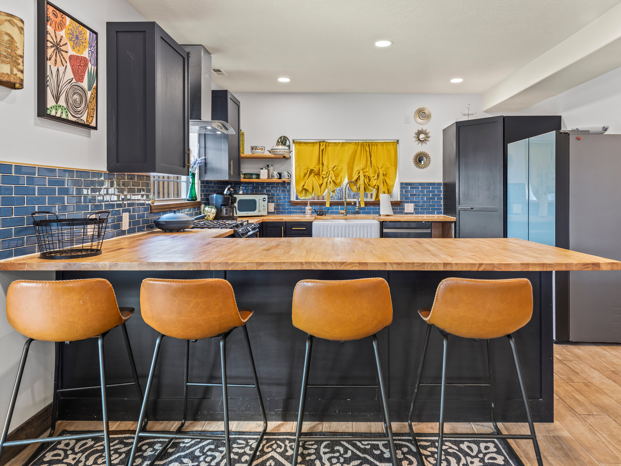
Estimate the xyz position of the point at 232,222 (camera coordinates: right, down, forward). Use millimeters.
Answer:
(-771, -105, 3861)

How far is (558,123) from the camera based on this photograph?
4.37 meters

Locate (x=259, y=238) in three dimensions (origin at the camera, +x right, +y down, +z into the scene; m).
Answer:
(-0.34, 0.04, 2.61)

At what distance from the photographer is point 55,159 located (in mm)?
2165

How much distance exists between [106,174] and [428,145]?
4.05m

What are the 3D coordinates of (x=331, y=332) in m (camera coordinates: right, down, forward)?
(0.09, 0.40, 1.57)

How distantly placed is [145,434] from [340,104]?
4.59 m

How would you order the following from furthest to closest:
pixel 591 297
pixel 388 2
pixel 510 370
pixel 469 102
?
pixel 469 102, pixel 591 297, pixel 388 2, pixel 510 370

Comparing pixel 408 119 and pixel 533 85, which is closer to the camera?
pixel 533 85

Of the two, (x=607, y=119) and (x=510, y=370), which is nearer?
(x=510, y=370)

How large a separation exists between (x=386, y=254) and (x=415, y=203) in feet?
11.9

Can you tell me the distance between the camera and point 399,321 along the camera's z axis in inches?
80.1

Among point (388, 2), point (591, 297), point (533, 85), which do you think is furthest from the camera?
point (533, 85)

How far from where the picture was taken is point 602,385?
2.46 m

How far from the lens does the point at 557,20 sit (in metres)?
2.98

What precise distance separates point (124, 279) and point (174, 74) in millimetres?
1658

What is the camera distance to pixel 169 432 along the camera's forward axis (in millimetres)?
1763

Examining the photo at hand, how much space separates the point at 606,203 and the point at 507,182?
101cm

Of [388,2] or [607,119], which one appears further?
[607,119]

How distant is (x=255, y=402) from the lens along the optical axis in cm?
209

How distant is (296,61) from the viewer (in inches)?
157

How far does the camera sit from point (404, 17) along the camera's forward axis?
9.78 ft

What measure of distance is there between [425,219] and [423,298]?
2.89m
